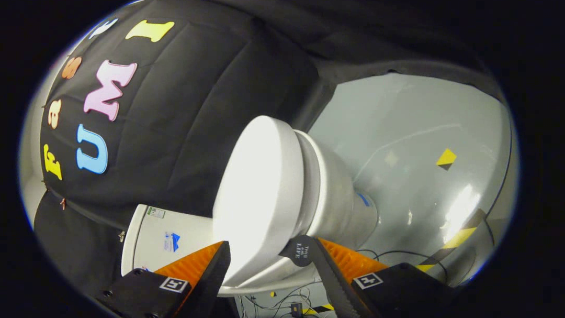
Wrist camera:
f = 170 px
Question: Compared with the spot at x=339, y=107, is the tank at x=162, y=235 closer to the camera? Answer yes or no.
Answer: yes

